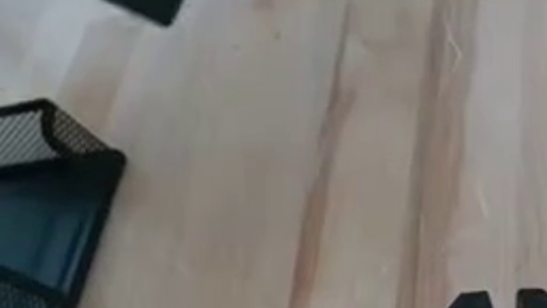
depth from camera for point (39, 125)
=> 0.375 m
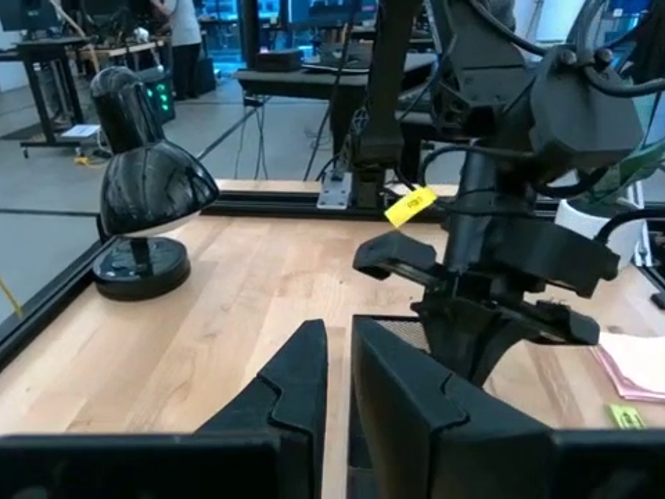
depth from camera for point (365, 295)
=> 0.559 m
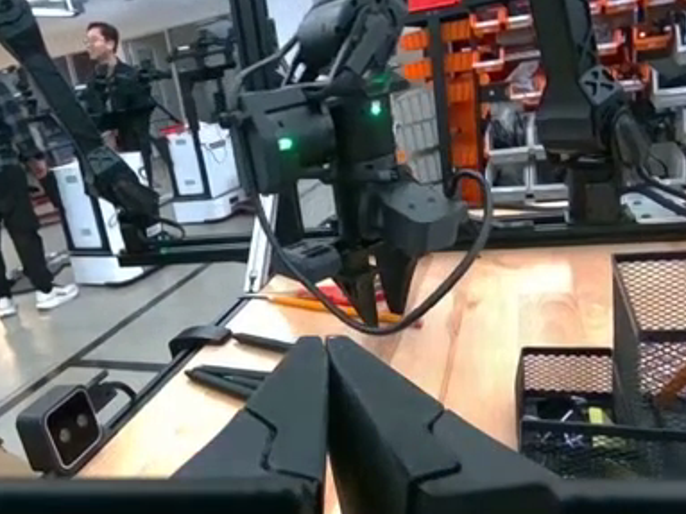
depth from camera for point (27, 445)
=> 0.355 m
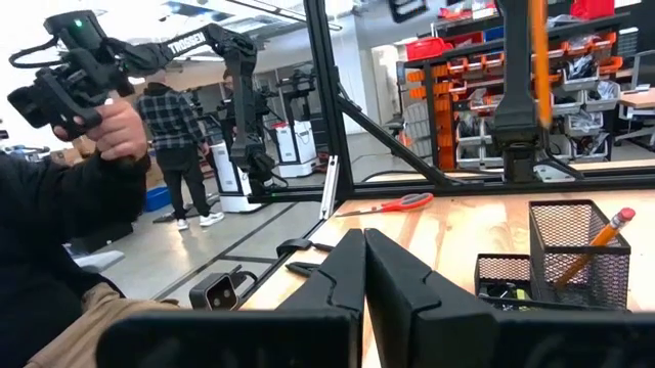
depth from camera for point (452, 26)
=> 3.265 m
